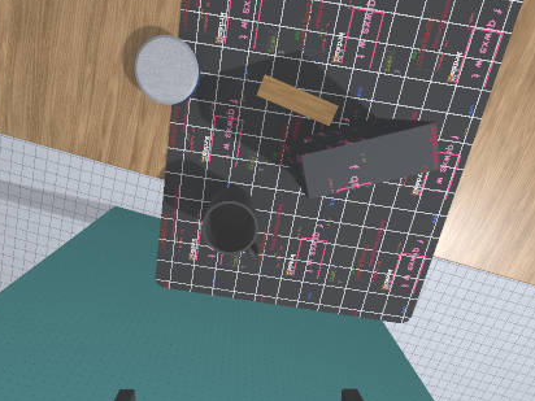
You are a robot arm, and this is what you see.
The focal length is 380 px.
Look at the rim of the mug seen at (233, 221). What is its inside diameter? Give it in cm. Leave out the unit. 6.7
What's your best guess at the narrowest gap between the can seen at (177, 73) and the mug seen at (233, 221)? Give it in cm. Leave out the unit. 13.6
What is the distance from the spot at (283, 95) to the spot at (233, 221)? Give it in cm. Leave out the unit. 19.8
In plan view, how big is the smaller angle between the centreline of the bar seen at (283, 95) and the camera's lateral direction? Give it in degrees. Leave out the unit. 23
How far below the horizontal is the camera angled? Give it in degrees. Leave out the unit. 76
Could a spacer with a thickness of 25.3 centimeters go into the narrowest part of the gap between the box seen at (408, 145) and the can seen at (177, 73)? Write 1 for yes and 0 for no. 0
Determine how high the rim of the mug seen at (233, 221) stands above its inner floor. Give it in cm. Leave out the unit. 9.4
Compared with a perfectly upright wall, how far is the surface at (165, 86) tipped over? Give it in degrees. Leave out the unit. 90
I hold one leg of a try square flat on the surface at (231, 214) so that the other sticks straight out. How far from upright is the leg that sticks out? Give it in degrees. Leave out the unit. 0
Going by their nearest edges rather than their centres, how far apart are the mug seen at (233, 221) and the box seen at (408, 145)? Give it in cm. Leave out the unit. 6.7
